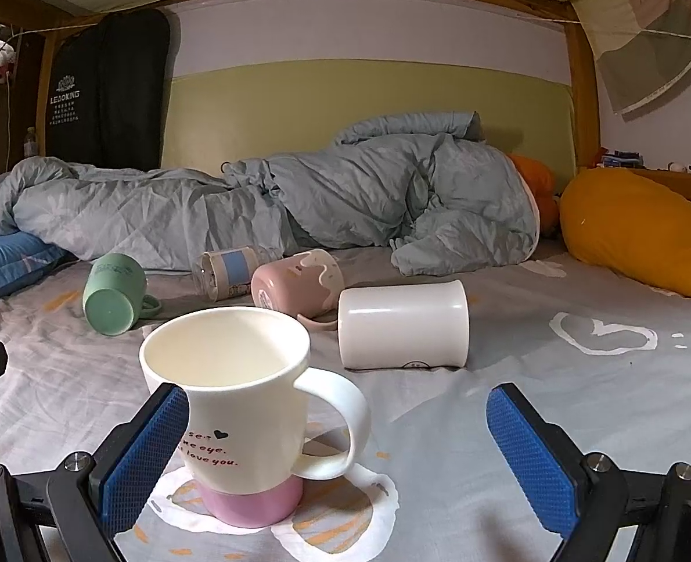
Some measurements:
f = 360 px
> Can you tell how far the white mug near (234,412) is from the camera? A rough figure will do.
~0.12 m.
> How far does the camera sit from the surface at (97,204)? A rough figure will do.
~0.62 m.
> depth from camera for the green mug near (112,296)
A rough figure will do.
~0.37 m.
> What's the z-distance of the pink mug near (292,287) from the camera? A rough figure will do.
~0.40 m.
